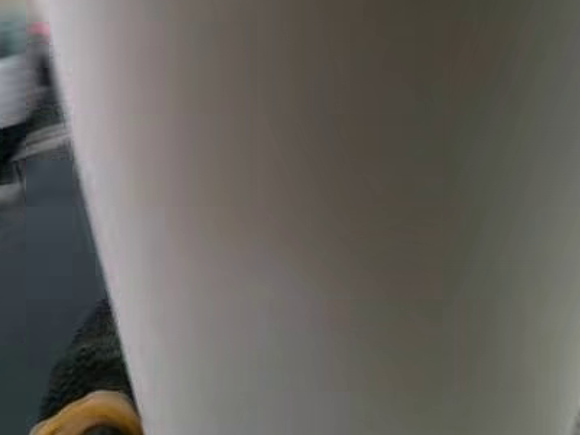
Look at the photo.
The leg at column 357, row 168 appears at a camera distance of 4.6cm.
In camera coordinates, the surface at column 382, row 427 has a depth of 6.0cm.
The leg at column 357, row 168 and the surface at column 509, row 311 are 2.0cm apart.
The surface at column 44, row 425 sits 6.8cm from the camera.
The scene depth at the surface at column 427, row 70 is 4.3cm.
A string stretched from the surface at column 567, row 107 to the surface at column 148, row 218 would measure 3.5cm.
The z-distance from the camera to the surface at column 382, row 301 is 5.2cm.
